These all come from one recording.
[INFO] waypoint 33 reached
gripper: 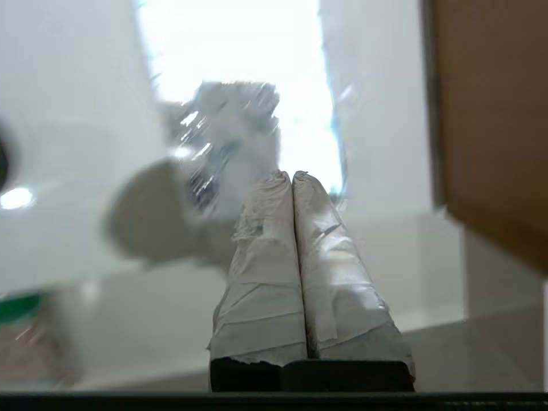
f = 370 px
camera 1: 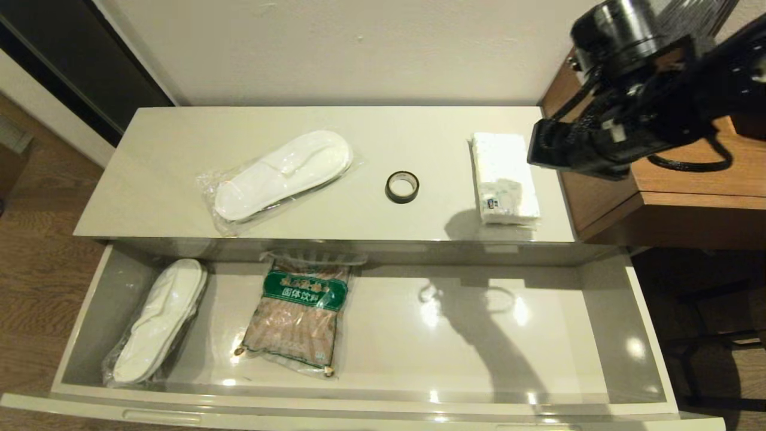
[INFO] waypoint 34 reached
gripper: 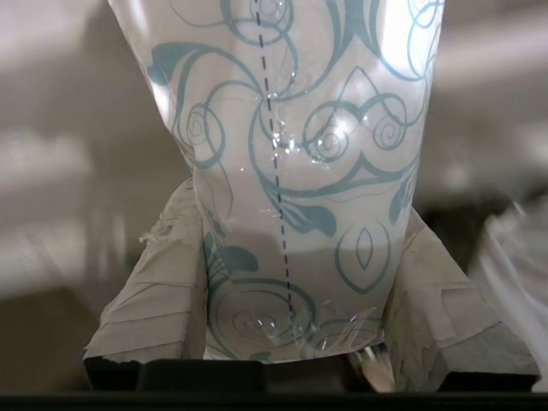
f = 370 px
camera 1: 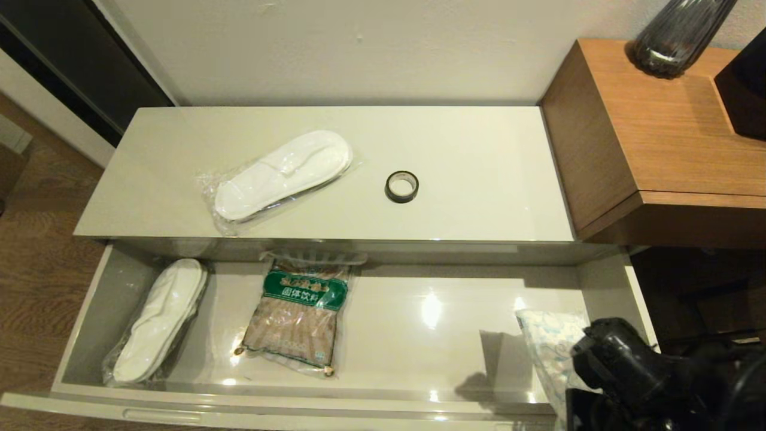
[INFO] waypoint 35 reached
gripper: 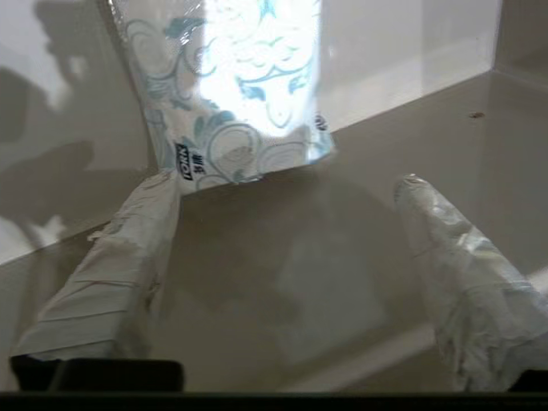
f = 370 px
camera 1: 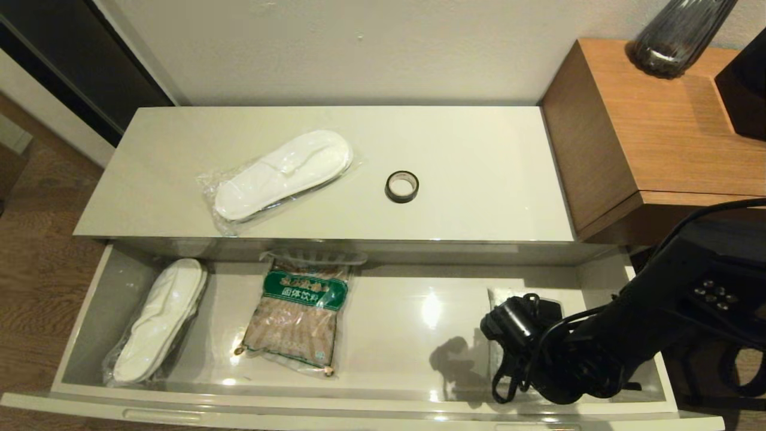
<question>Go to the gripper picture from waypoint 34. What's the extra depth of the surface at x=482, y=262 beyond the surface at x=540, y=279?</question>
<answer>93 mm.</answer>
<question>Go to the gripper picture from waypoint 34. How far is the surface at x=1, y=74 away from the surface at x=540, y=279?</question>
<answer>697 mm.</answer>
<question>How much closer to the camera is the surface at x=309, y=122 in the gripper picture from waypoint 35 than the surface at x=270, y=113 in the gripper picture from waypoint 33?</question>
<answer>58 mm.</answer>
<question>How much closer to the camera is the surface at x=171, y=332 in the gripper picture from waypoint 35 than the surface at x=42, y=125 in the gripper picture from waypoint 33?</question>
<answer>87 mm.</answer>
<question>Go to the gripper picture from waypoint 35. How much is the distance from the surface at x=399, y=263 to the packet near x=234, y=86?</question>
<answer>106 mm.</answer>
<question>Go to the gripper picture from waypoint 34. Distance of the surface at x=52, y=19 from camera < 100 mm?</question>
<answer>No.</answer>
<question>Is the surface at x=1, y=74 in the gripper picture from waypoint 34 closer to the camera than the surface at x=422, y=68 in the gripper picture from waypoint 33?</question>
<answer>No.</answer>
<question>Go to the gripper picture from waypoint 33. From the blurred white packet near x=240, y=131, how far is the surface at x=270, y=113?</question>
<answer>23 mm.</answer>
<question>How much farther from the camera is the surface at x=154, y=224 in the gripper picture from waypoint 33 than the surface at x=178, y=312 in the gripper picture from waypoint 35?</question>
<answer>101 mm.</answer>
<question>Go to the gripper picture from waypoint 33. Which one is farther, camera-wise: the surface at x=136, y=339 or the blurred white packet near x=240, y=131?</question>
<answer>The surface at x=136, y=339.</answer>
